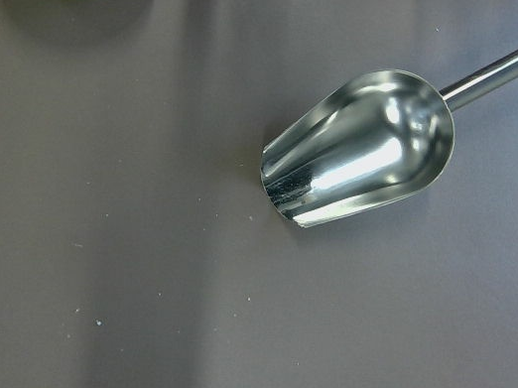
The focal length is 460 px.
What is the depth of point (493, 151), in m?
0.38
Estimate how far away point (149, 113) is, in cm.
37.8
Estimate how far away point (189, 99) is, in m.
0.38
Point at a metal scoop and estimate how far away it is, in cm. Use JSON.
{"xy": [360, 146], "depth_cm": 34.9}
